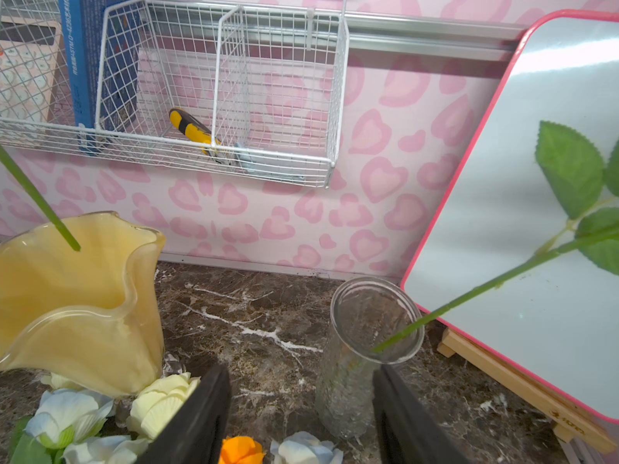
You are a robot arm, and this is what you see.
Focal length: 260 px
1. Knock the orange rose near 247,448 into the white rose near 72,413: which way does the white rose near 72,413 go on camera, right or left?
left
2. One person says the bluish-white rose near 301,448 is left of the white rose near 72,413 in the camera view; another says right. Which word did the correct person use: left or right?
right
